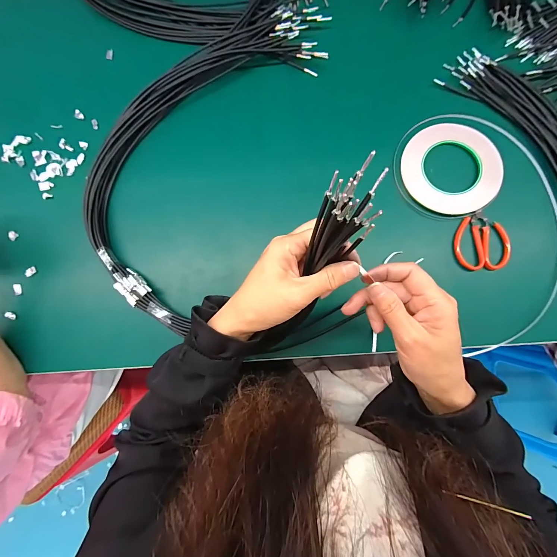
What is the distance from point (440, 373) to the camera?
233mm

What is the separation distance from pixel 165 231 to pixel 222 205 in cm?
8.8

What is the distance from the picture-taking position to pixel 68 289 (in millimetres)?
413

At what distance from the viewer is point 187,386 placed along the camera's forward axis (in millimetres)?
278

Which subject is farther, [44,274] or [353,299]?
[44,274]

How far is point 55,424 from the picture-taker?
496mm

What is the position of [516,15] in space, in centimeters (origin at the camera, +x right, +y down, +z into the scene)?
(34.1, -37.7, 40.5)

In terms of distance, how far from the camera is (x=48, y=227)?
417 mm

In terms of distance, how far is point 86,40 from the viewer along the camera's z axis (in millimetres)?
440

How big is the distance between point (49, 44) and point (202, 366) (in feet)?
1.822

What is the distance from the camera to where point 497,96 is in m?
0.406

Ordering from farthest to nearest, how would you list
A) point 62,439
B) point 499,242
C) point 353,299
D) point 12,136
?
point 62,439 → point 12,136 → point 499,242 → point 353,299

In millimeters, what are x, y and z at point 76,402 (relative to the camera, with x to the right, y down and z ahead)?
(-368, 225, 515)

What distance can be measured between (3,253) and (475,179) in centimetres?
67.9

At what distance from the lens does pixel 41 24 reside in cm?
44.4

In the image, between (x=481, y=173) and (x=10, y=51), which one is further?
(x=10, y=51)

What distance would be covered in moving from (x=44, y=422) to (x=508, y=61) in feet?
3.093

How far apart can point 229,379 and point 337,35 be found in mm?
503

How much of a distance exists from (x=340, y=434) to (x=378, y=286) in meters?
0.187

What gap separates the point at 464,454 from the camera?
26.4cm

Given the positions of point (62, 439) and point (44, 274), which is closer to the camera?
point (44, 274)

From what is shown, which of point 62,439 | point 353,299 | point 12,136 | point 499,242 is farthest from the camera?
point 62,439

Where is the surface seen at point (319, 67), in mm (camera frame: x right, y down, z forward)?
(61, -314, 420)
